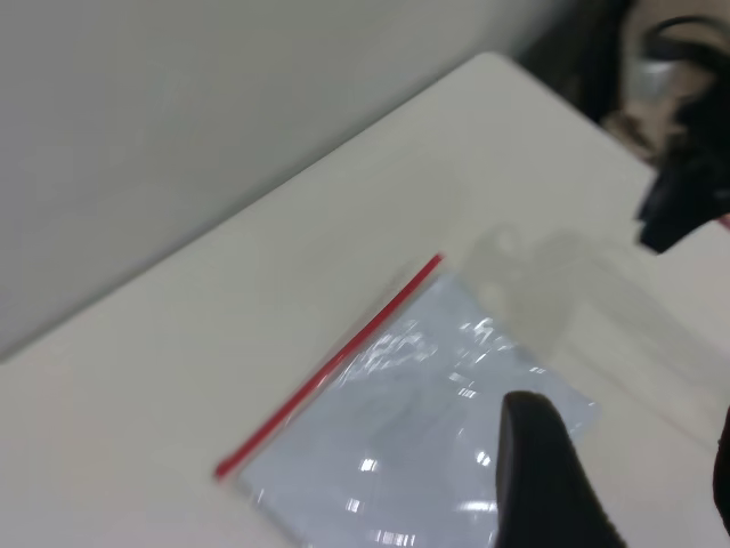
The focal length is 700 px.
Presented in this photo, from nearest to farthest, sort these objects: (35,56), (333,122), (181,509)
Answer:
(35,56), (181,509), (333,122)

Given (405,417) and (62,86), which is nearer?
(62,86)

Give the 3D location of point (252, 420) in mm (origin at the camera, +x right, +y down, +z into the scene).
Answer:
(-112, 129, 652)

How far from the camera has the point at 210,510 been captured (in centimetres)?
60.7

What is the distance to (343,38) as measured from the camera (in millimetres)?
694

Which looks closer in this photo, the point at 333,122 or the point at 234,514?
the point at 234,514

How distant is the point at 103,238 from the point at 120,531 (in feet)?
0.829

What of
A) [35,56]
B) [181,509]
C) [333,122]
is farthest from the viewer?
[333,122]

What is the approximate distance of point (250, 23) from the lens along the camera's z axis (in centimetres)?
56.6

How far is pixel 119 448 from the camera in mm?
619

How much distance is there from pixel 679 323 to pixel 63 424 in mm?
674

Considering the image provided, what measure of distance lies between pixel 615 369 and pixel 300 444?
0.362 m

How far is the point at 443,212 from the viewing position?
0.846 m

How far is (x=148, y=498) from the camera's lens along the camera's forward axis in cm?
60.4

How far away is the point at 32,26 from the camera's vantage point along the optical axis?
41.7cm

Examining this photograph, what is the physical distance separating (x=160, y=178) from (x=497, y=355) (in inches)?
15.12

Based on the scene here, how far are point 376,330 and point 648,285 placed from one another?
13.89 inches

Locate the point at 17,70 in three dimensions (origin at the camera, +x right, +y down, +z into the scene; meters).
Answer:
(-0.217, -0.130, 0.431)

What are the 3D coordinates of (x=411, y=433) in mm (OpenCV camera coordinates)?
(37, 147, 680)

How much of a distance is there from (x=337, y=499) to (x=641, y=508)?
30.6 cm

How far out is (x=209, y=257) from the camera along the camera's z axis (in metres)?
0.744

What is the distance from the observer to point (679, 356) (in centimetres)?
80.8

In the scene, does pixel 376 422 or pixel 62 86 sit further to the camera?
pixel 376 422
